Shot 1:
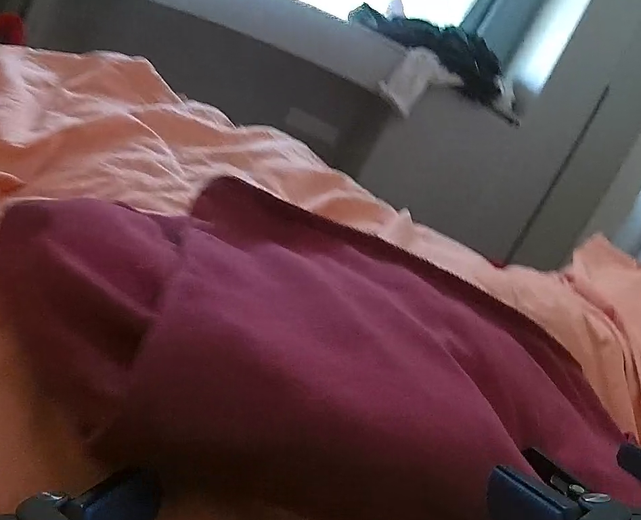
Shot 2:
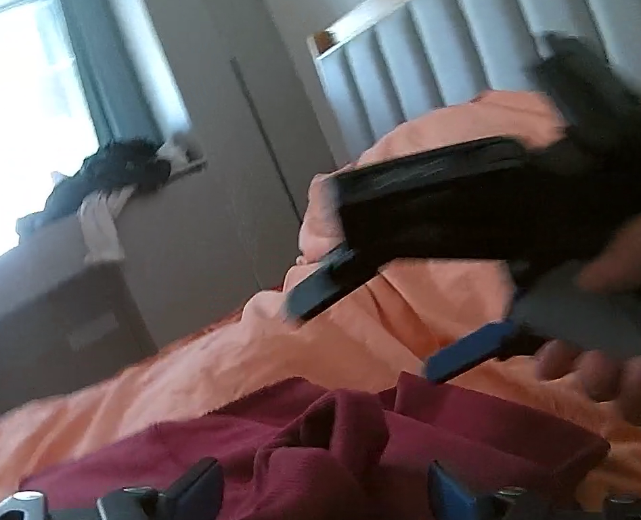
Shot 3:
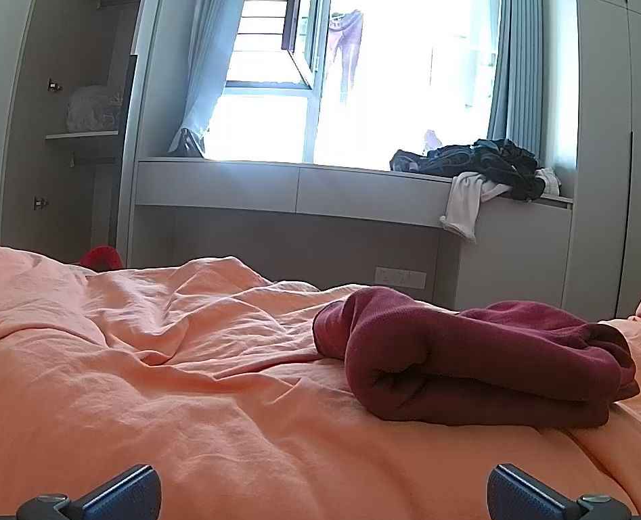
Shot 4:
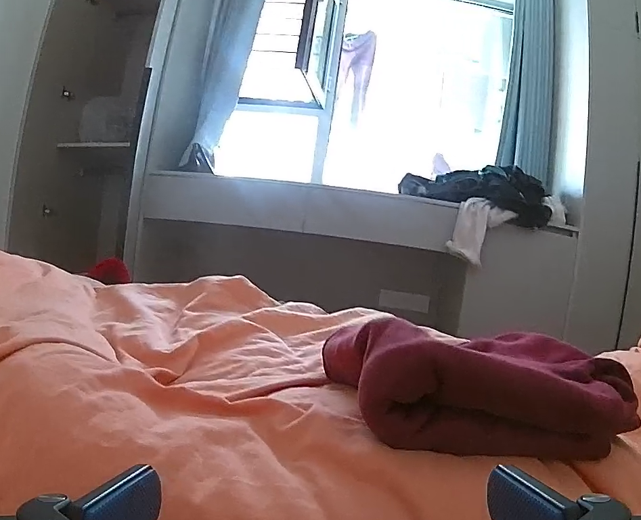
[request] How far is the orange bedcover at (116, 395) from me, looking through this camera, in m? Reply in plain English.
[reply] The camera is separated from the orange bedcover at (116, 395) by 0.31 m.
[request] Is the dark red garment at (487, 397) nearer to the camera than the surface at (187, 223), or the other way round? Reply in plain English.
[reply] Comparing the surface at (187, 223) with the dark red garment at (487, 397), the nearer to the camera is the dark red garment at (487, 397).
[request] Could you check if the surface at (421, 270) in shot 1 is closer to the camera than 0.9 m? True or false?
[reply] true
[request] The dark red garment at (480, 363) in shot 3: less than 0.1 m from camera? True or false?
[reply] false
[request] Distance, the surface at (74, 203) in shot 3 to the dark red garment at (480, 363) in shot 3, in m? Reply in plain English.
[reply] Between the surface at (74, 203) in shot 3 and the dark red garment at (480, 363) in shot 3, the distance is 2.58 m.
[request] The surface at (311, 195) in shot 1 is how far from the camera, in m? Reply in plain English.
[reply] As far as I can tell, the surface at (311, 195) in shot 1 is 0.60 m from the camera.
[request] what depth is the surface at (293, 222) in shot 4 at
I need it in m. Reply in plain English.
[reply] The surface at (293, 222) in shot 4 lies at roughly 2.11 m from the camera.
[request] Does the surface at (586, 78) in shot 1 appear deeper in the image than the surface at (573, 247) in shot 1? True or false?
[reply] false
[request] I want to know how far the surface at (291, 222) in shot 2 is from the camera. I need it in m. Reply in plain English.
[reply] The range from the camera to the surface at (291, 222) in shot 2 is 2.15 m.
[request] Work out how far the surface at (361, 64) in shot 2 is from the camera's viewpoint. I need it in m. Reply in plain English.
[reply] The distance between the lens and the surface at (361, 64) in shot 2 is 1.47 m.
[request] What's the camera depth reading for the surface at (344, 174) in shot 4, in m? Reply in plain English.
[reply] Along the camera's viewing axis, the surface at (344, 174) in shot 4 is 2.85 m out.
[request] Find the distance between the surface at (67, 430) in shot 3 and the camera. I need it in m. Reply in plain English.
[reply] The surface at (67, 430) in shot 3 appears at a camera distance of 0.25 m.
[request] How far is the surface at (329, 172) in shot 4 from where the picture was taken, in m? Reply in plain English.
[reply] The camera is separated from the surface at (329, 172) in shot 4 by 2.84 m.
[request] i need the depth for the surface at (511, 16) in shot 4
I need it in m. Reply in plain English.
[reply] The estimated depth of the surface at (511, 16) in shot 4 from the camera is 2.65 m.
